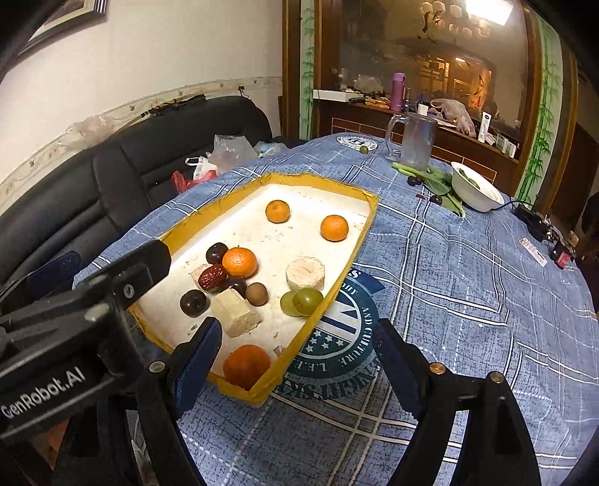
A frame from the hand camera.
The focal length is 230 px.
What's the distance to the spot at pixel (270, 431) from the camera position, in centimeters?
13.3 centimeters
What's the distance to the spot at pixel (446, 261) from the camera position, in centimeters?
26.4 centimeters
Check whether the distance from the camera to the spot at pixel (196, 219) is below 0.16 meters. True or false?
false
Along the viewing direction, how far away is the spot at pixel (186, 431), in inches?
4.7 inches
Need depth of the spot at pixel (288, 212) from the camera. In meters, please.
0.307 meters
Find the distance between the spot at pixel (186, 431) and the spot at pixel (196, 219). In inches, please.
9.3 inches
